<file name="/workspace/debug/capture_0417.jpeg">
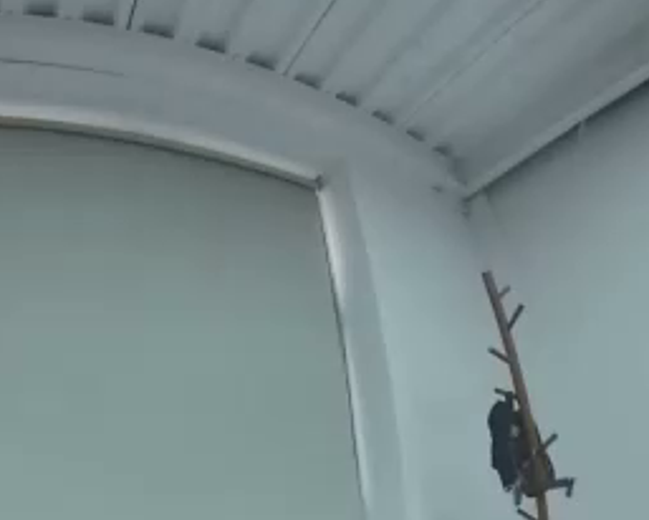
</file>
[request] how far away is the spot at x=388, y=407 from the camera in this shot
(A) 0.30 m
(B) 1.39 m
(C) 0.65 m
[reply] B
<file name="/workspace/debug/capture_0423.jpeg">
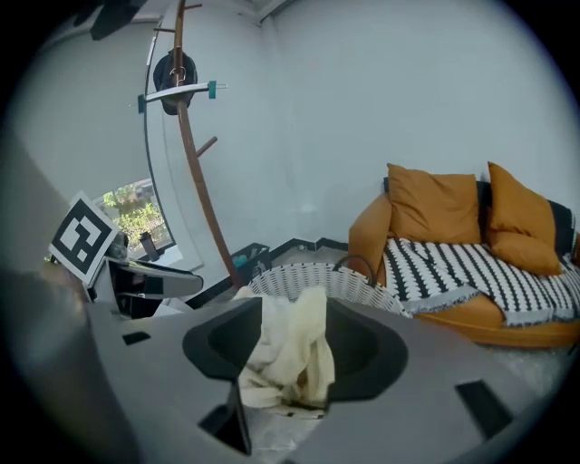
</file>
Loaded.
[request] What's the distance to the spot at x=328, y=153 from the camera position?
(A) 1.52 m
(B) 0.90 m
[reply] B
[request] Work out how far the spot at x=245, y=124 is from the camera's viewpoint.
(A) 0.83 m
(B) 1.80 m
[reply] A
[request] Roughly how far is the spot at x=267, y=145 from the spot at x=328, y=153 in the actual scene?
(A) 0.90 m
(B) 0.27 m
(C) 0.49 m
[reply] C
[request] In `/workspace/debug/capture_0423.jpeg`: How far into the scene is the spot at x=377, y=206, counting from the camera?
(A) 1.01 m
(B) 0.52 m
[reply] B
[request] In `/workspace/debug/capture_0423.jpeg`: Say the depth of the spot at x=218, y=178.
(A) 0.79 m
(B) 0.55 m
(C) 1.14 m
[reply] A
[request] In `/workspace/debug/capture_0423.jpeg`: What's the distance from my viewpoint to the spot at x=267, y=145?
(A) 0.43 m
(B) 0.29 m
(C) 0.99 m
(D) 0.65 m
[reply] C
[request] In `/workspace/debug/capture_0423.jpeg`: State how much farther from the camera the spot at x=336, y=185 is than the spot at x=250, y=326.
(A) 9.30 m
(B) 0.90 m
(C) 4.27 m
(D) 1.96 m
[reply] B
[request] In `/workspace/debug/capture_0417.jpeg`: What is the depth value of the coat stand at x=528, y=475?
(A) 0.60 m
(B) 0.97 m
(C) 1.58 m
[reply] B
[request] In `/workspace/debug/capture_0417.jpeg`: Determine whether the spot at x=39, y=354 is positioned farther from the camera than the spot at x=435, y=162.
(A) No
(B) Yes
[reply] A
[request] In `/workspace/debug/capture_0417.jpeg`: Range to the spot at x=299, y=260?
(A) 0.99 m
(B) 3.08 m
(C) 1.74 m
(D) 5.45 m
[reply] C
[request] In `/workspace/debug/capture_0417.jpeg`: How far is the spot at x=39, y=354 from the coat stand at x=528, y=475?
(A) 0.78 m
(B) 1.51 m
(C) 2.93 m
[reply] B
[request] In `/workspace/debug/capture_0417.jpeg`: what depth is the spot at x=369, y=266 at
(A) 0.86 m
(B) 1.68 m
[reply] B
